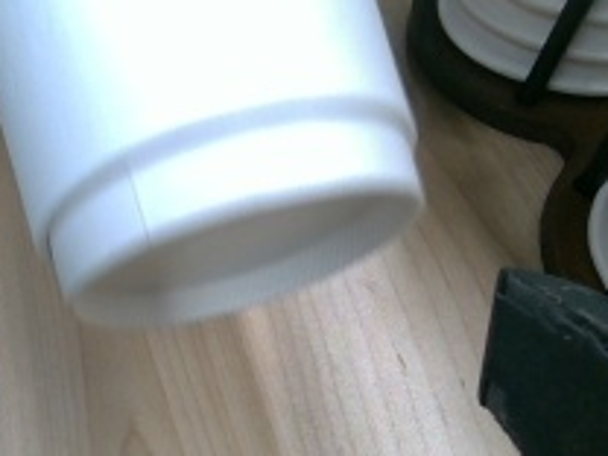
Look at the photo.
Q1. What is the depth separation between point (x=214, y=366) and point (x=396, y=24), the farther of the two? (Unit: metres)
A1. 0.077

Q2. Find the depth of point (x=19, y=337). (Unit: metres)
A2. 0.185

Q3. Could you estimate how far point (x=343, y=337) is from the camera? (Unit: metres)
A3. 0.192

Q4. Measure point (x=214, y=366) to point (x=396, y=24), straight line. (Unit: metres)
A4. 0.154

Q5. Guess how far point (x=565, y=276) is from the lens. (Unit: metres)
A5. 0.195

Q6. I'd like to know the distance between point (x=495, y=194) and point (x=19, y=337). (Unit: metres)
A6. 0.159

